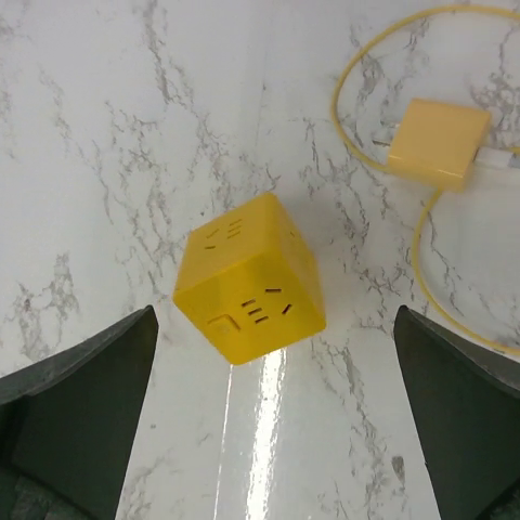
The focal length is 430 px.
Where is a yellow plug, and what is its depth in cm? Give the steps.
Pixel: (439, 138)
Edge pixels: (424, 182), (450, 104)
Size in the image = √((450 − 424)² + (182 − 104)²) = 82 px
True size ≈ 4.2 cm
Distance from the camera = focal length × true size ÷ size in the image = 430 × 4.2 ÷ 82 = 22.0 cm
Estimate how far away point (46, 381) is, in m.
0.09
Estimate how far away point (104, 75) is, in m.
0.33
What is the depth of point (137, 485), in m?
0.29
